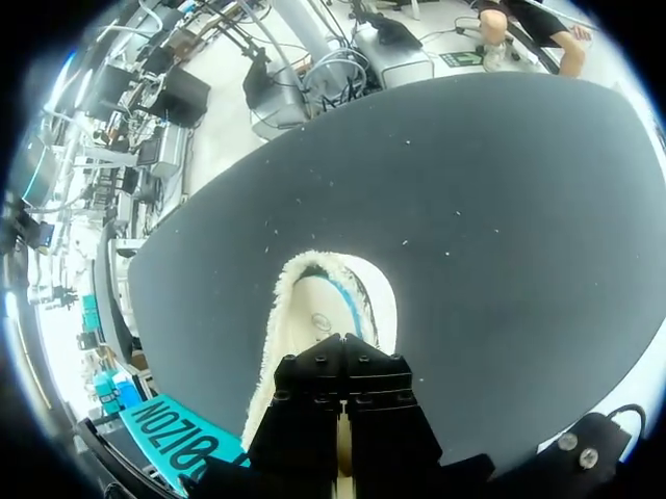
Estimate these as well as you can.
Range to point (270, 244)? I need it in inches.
7.5 inches.
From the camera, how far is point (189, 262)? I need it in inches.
9.3 inches.
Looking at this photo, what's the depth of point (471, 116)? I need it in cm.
13.1 centimeters.
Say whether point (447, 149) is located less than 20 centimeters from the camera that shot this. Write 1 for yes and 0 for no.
1
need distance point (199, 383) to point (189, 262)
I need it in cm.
19.4 centimeters.
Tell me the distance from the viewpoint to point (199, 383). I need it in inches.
9.8 inches.
